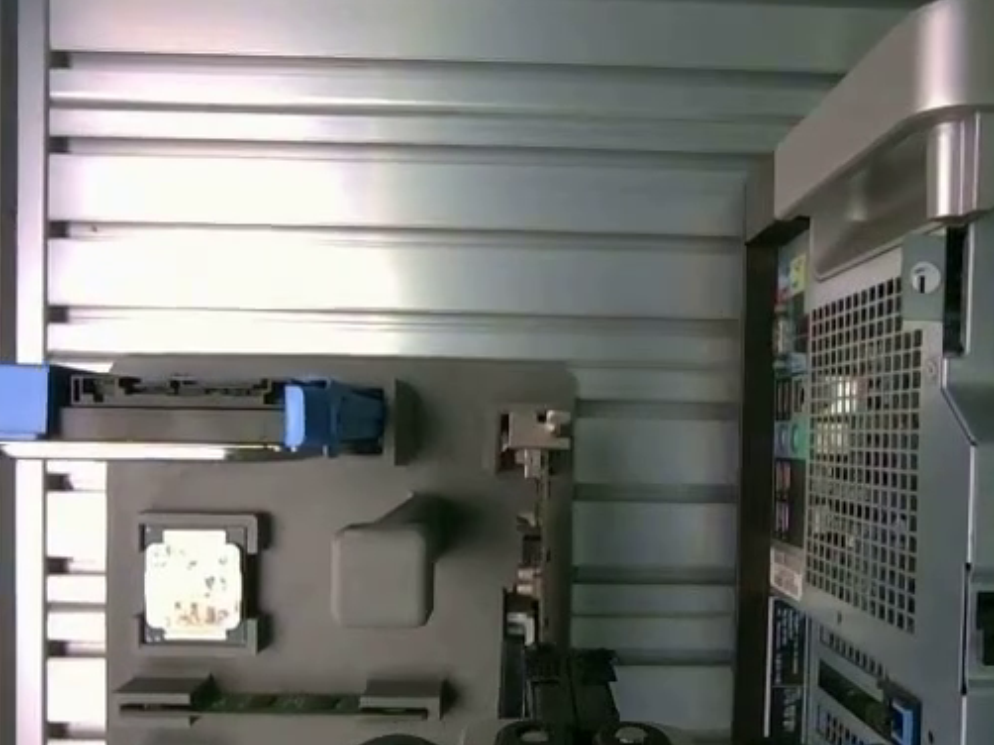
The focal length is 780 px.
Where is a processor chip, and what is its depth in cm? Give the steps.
Location: (193, 579)
Endpoints: (194, 532), (194, 638)
Size in the image = 638 - 532 = 106 px
Physical size ≈ 4.9 cm
Distance = focal length × physical size / size in the image = 780 × 4.9 / 106 = 36.1 cm
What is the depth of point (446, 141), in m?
0.368
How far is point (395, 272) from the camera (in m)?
0.370
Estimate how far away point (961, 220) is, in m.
0.217
